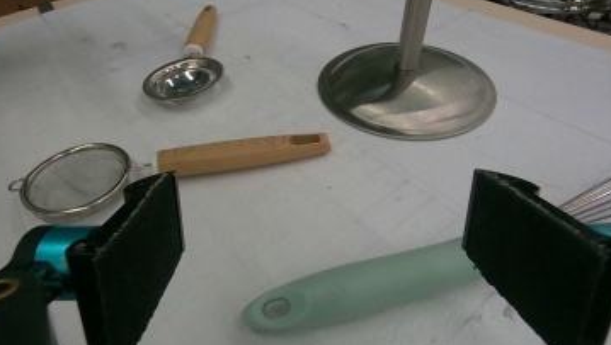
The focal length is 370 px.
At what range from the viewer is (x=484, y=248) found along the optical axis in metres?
0.090

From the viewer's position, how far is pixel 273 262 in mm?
205

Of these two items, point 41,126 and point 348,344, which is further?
point 41,126

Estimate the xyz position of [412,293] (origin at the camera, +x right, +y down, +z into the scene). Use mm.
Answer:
(51, 57, 177)

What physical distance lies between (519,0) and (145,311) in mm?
1279

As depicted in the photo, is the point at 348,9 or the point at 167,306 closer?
the point at 167,306

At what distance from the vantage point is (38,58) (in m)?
0.396

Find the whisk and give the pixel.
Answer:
[366,288]

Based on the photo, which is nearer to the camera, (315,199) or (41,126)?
(315,199)

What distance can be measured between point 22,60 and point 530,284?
503mm

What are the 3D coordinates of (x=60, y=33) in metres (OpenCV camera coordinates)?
(-0.303, -0.173, 0.439)

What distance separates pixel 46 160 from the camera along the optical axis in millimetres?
251

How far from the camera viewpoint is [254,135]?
287 millimetres

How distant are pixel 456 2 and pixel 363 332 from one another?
0.420m

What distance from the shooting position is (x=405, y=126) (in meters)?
0.278

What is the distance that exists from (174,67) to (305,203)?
0.203 meters

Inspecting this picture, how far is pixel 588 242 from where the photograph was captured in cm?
6.4

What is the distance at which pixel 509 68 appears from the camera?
338 millimetres
